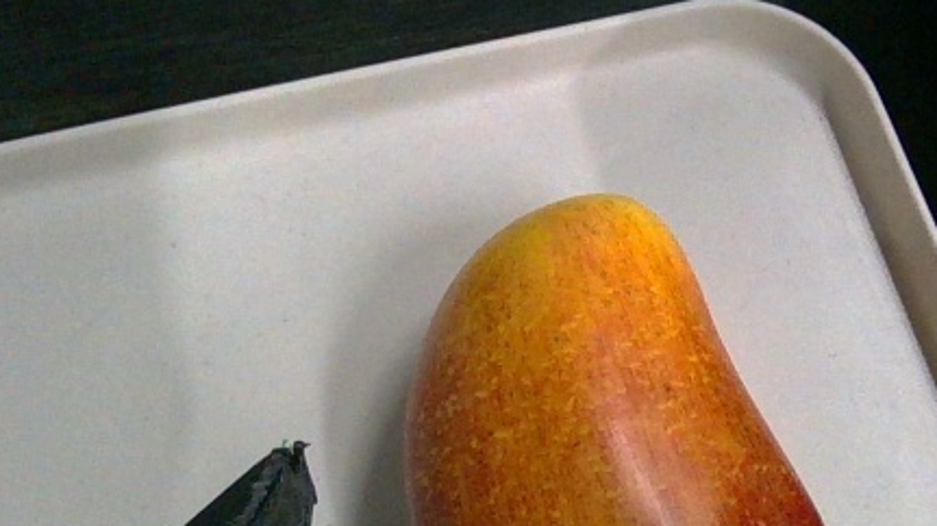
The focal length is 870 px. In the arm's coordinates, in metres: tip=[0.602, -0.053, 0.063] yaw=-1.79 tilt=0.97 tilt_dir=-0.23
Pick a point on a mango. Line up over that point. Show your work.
Mango: pixel (625, 522)
Going straight down, the gripper lands at: (647, 485)
Error right in the image ~ -0.003 m
Error up in the image ~ -0.005 m
Image right, in the arm's axes = (cos(yaw), sin(yaw)) = (cos(-1.79), sin(-1.79)) = (-0.217, -0.976)
Image up, in the arm's axes = (-sin(yaw), cos(yaw)) = (0.976, -0.217)
Move = error right * image right + error up * image up = -0.003 * (-0.217, -0.976) + (-0.005) * (0.976, -0.217) = (-0.004, 0.004) m
Goal = tip + move = (0.602, -0.053) + (-0.004, 0.004) = (0.598, -0.049) m
Length of the move = sqrt((-0.004)**2 + 0.004**2) = 0.006 m
Lined up before the move (within 0.02 m)? 0.006 < 0.02, so yes
